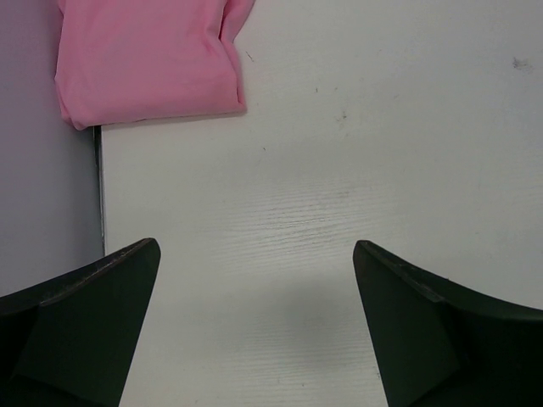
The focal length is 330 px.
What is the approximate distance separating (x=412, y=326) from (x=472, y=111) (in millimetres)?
340

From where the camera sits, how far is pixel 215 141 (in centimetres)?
38.0

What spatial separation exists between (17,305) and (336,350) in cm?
30.5

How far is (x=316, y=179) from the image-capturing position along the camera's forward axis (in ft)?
1.175

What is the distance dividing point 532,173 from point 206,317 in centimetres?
36.5

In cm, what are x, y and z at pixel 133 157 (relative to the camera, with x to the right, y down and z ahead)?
(-15.9, -6.1, 39.1)

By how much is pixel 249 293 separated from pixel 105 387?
0.819 feet

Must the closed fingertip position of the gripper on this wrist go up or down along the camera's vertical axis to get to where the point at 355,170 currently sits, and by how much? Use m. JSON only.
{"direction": "up", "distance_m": 0.058}

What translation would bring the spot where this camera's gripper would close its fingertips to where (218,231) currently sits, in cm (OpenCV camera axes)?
(-4.9, 0.7, 21.4)

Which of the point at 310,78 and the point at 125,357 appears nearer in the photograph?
the point at 125,357

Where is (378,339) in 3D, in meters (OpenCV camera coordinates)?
(0.040, 0.047, 0.119)

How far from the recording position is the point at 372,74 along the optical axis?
1.209 feet

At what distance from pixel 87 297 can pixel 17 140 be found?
30.6cm

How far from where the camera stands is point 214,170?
1.230 feet

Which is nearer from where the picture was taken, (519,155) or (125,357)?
(125,357)

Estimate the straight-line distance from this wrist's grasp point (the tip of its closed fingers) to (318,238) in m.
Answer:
0.208

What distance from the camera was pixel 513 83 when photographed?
1.136 feet

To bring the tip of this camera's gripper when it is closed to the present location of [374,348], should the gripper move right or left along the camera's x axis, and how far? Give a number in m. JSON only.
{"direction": "right", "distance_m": 0.046}

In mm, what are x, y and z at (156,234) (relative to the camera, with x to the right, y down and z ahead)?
(-125, 29, 372)

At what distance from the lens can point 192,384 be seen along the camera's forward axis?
1.118ft

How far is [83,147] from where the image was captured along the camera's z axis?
0.408 metres

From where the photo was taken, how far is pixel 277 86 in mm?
381

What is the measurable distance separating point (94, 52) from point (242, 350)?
37.0 centimetres

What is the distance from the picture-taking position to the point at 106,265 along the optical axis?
0.110m
